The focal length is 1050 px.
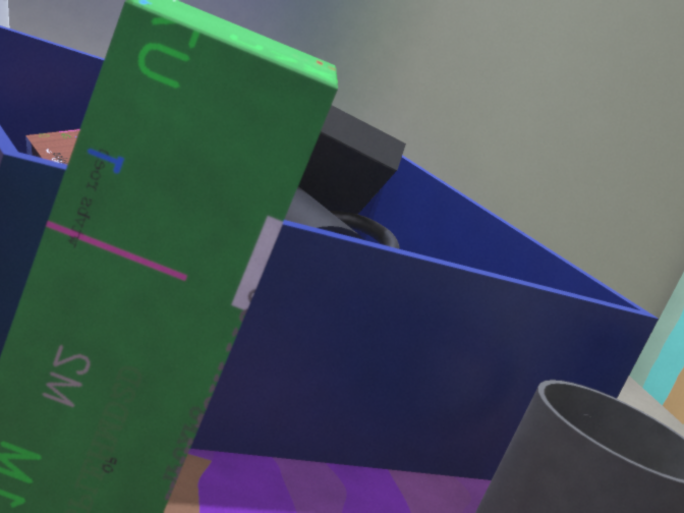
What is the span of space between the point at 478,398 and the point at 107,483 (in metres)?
0.292

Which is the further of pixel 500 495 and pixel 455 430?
pixel 455 430

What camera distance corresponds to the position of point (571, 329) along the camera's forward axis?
60.0 cm

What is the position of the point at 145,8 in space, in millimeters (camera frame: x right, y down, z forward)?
(-56, -71, 300)

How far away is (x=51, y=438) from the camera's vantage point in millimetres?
334

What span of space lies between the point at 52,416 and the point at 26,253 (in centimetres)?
11.1

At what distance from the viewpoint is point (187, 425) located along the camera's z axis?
1.092 feet

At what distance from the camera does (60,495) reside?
0.339 meters

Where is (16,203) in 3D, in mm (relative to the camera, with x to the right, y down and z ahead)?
(-129, -21, 412)

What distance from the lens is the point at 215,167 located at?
0.312 metres

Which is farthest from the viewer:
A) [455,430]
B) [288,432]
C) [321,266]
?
[455,430]

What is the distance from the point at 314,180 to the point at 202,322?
35.0 centimetres

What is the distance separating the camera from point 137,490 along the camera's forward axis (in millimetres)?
339

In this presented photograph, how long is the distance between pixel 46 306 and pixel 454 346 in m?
0.284

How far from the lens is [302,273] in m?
0.494

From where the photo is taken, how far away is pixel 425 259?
0.529 meters
